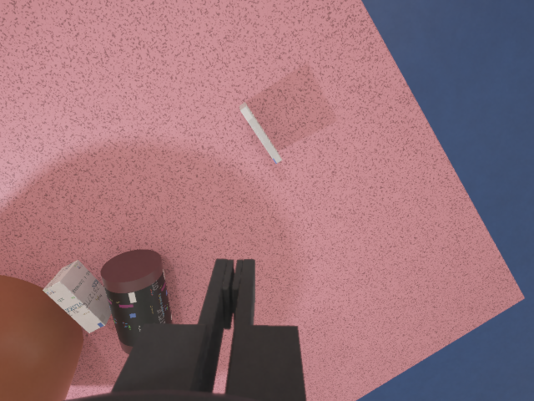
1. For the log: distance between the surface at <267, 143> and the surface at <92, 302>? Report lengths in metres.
0.302 m
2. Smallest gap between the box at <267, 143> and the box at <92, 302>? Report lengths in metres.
0.288 m
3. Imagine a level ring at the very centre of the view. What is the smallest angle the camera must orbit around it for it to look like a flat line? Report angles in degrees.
66 deg
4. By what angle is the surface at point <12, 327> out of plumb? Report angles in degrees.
8 deg
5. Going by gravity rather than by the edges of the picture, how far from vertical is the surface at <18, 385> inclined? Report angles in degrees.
6 deg
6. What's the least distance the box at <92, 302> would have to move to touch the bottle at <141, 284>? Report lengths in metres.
0.010 m
